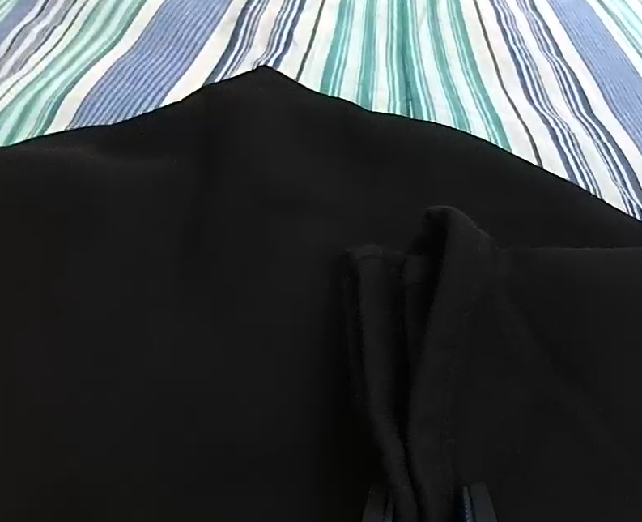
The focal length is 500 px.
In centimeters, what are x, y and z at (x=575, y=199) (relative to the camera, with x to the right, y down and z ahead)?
(9.7, -2.8, 17.7)

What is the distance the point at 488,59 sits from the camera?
30.3 cm

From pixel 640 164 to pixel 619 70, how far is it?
133mm

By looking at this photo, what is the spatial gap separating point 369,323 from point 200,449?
5.8 cm

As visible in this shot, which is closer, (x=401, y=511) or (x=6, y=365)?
(x=401, y=511)

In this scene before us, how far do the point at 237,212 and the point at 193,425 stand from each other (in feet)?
0.24

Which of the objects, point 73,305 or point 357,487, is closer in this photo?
point 357,487

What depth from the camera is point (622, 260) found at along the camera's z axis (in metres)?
0.14

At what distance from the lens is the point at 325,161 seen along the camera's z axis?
18.3 centimetres

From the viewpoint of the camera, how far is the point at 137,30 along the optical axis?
31.9 centimetres

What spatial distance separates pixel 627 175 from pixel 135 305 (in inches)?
9.39

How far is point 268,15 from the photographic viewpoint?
331 millimetres

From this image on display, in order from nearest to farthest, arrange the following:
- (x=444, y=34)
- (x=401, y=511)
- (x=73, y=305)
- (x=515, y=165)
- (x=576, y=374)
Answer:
(x=401, y=511)
(x=576, y=374)
(x=73, y=305)
(x=515, y=165)
(x=444, y=34)

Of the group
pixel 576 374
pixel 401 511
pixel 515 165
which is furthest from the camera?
pixel 515 165

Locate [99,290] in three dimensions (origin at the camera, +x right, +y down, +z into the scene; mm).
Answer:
(-71, 6, 150)

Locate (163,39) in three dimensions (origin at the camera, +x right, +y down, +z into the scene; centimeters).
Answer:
(-11.3, -15.5, 30.9)

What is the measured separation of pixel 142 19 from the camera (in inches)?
13.00

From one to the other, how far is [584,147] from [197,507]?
0.25 meters

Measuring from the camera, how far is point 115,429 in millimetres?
127

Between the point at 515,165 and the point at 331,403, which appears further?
the point at 515,165

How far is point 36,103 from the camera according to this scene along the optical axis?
26.3 cm

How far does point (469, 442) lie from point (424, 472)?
18 millimetres

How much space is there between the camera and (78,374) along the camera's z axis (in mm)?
134
